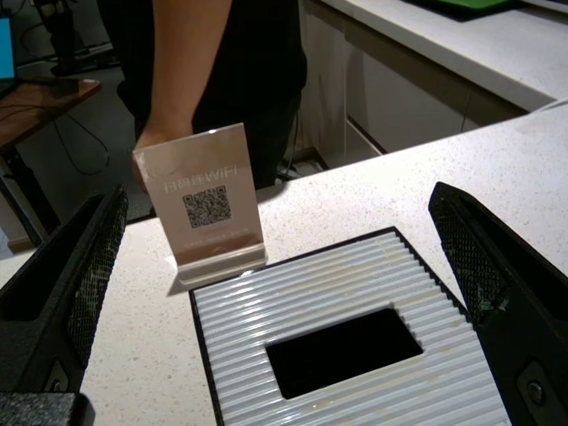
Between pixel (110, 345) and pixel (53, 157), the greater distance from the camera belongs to pixel (53, 157).
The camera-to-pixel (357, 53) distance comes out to 1246 mm.
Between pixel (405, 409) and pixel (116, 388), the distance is 276 mm.
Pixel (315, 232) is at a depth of 477 mm.
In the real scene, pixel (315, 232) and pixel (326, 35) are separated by 1128 mm, point to point.
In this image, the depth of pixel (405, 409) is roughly 180 mm.
